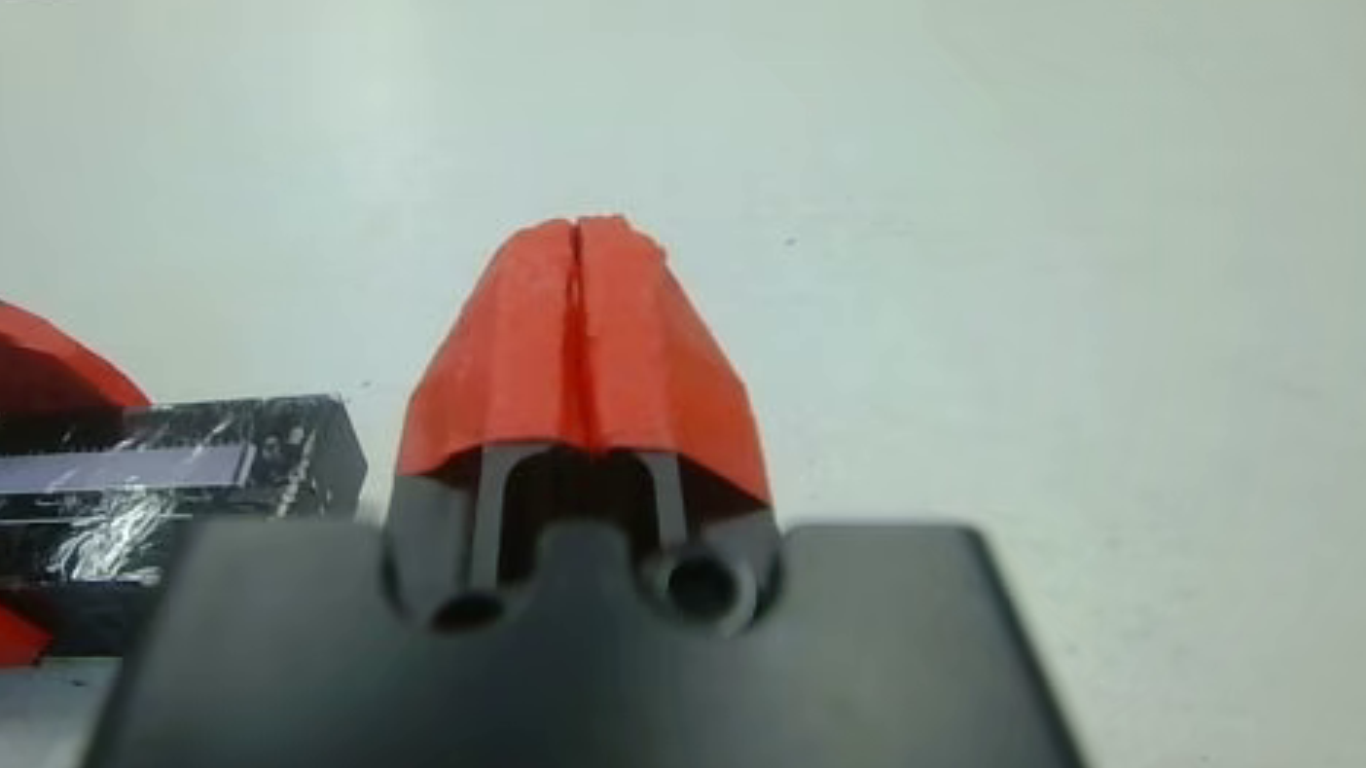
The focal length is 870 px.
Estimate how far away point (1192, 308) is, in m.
0.254
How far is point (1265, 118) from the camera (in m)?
0.355
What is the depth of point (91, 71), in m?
0.521
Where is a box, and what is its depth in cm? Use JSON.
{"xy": [65, 515], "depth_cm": 17.9}
